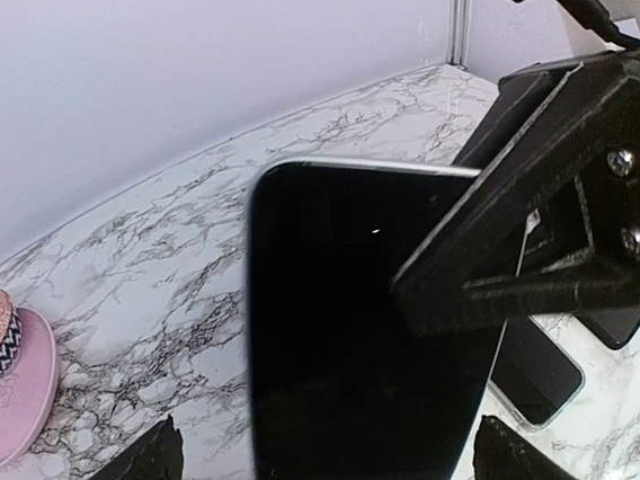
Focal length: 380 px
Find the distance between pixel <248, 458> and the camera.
10.0 in.
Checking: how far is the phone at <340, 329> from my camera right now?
3.8 in.
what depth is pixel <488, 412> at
10.1 in.
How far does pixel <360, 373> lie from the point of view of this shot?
4.0 in.
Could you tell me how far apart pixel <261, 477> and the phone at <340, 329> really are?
2.7 in.
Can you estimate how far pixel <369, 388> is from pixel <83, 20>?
21.2 in.
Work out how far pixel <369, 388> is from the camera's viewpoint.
4.1 in.
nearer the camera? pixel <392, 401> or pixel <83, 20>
Pixel <392, 401>.
